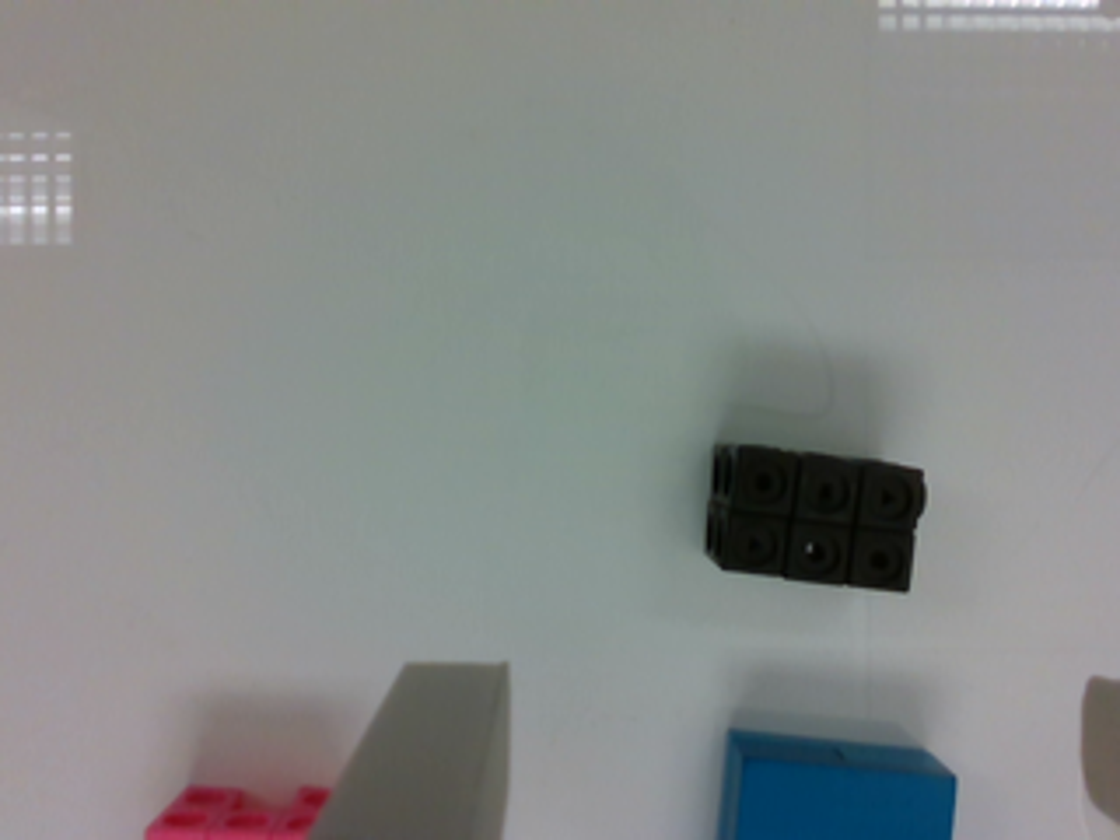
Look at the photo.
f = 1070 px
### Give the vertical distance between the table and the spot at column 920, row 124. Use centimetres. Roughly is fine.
0 cm

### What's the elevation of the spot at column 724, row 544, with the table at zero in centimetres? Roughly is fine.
4 cm

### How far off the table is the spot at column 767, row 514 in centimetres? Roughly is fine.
4 cm

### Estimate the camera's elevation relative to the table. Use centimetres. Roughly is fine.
37 cm

